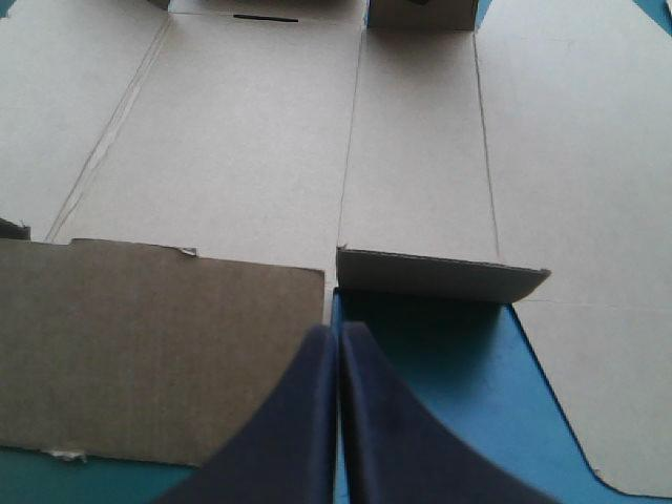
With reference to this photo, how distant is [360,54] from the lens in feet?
1.45

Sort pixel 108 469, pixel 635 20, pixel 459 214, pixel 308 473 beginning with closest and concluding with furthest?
pixel 308 473 → pixel 108 469 → pixel 459 214 → pixel 635 20

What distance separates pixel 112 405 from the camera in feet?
0.82

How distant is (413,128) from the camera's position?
1.282 ft

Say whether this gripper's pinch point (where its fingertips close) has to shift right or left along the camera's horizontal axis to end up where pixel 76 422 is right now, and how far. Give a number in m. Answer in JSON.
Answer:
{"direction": "left", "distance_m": 0.124}

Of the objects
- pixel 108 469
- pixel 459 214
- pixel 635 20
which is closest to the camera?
pixel 108 469

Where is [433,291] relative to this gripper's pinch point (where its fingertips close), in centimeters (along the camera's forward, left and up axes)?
(17.2, -5.5, -0.5)

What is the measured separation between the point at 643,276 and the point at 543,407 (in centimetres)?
11.5

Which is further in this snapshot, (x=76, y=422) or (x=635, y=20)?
(x=635, y=20)

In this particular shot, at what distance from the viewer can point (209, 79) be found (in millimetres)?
421

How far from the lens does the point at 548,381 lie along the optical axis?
0.919ft

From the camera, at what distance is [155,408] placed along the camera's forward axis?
0.815ft

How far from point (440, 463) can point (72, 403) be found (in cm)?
24.0

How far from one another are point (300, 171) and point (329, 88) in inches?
3.55

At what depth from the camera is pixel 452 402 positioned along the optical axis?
0.27 m

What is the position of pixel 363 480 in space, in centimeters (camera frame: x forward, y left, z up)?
(6.4, -0.4, -3.1)

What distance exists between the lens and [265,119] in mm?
395

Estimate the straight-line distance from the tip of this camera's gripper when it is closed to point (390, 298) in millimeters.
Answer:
189

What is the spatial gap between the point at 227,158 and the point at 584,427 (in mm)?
274

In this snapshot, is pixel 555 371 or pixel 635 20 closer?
pixel 555 371

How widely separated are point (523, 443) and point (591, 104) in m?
0.28

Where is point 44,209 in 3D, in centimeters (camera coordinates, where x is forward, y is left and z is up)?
(34.3, 18.8, 1.1)

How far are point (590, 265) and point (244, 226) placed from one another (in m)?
0.22

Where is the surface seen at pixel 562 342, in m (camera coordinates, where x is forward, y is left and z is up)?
(0.294, -0.129, -0.066)

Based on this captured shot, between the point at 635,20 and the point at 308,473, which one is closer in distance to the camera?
the point at 308,473

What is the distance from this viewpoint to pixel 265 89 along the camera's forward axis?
0.41 metres

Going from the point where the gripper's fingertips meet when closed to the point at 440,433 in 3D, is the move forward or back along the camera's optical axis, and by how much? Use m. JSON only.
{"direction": "back", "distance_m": 0.046}
